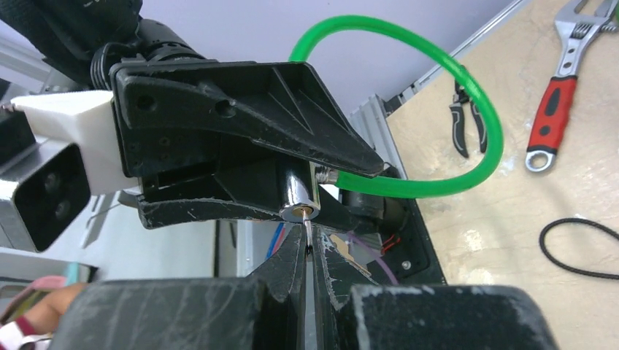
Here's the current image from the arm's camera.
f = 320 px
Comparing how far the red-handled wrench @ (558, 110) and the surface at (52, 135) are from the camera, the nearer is the surface at (52, 135).
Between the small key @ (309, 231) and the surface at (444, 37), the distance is 24 inches.
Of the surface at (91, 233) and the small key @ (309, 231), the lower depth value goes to the small key @ (309, 231).
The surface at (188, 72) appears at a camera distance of 6 inches.
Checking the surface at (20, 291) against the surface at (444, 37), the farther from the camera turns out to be the surface at (20, 291).
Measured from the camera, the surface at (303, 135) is 6 inches away.
